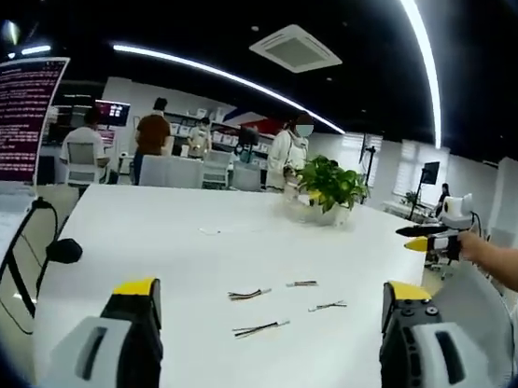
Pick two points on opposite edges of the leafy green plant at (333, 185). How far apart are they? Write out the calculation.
Actual size ≈ 31.4 cm
Edge pixels: (308, 161), (353, 205)
Size in the image = √((353 − 308)² + (205 − 161)²) = 63 px
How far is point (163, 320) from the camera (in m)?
0.22
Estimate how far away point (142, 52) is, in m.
2.36
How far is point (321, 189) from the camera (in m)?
0.91
